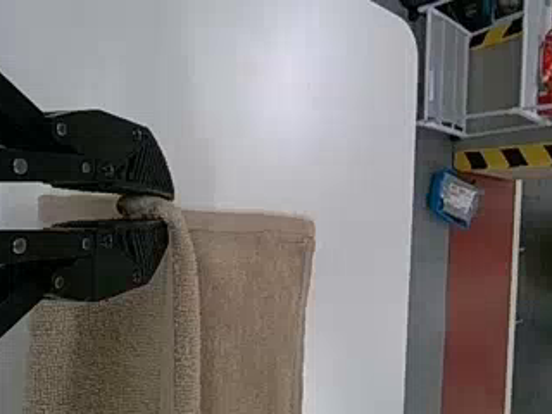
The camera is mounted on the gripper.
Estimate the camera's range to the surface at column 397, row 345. 0.416m
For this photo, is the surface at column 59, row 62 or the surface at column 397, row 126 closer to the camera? the surface at column 59, row 62
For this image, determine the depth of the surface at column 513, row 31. 1.736m
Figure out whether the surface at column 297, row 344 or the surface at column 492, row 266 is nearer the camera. the surface at column 297, row 344
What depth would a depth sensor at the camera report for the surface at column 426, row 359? 1.874m
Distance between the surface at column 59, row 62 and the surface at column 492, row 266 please 2.602m
